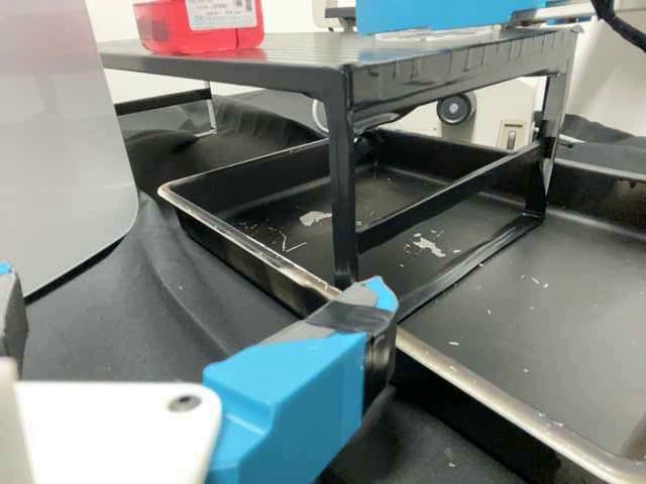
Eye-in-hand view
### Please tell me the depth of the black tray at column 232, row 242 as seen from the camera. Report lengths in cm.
30.9 cm.

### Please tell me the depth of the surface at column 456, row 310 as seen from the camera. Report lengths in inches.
11.1 in.

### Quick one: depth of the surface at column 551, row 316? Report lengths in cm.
27.1 cm.

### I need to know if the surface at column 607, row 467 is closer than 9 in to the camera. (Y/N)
Y.

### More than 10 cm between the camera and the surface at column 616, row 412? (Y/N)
Y.

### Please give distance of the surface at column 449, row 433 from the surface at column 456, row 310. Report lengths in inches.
3.7 in.

